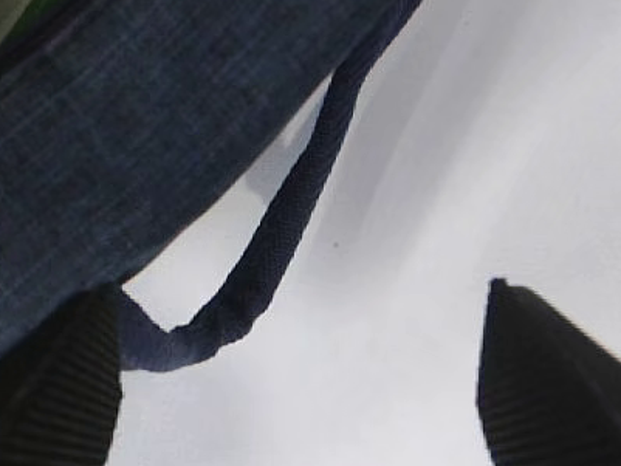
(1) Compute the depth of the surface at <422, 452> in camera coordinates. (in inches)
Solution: 11.1in
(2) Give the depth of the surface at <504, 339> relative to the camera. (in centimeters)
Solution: 11.0cm
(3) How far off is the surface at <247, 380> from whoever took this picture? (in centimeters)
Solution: 29.5cm
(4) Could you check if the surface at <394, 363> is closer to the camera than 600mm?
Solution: yep
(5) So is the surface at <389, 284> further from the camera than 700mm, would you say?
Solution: nope
